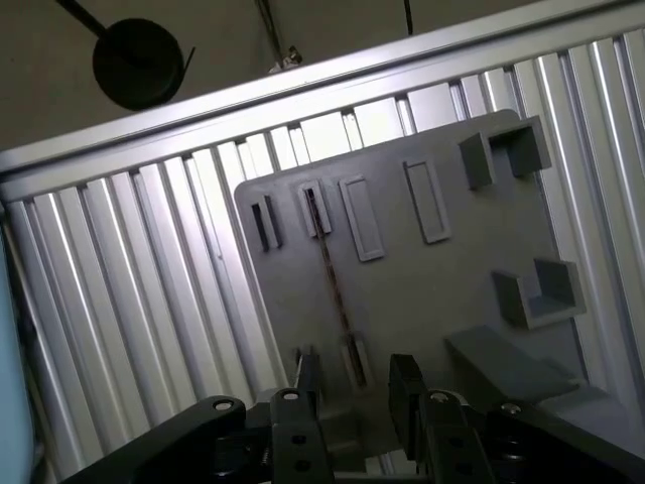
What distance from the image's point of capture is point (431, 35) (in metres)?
0.279

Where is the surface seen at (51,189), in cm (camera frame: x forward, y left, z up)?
(28.3, 19.5, 4.1)

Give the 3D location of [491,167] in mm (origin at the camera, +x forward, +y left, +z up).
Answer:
(241, -102, 48)

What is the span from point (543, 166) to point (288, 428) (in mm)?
225

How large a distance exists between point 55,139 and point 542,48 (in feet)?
1.155

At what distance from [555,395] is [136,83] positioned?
117.0cm

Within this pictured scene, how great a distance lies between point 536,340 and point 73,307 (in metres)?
0.336

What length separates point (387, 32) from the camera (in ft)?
3.430

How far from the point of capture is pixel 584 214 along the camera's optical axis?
0.285 meters

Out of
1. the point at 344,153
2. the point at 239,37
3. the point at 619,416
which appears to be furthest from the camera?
the point at 239,37

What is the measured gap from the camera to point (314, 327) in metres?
0.282

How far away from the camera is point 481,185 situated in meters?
0.258

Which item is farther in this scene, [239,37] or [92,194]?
[239,37]

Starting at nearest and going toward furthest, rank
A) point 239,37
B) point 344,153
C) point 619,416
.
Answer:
1. point 619,416
2. point 344,153
3. point 239,37

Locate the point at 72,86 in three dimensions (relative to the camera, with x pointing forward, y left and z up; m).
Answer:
(1.066, 0.680, 0.433)

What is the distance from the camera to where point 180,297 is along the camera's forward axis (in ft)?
0.947

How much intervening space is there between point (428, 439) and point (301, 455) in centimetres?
2.9

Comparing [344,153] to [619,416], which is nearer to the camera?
[619,416]

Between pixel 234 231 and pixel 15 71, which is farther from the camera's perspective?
pixel 15 71

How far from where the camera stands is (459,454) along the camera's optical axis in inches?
3.19

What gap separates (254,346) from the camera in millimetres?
290

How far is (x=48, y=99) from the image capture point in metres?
1.069

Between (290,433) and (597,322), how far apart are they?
28.7 centimetres
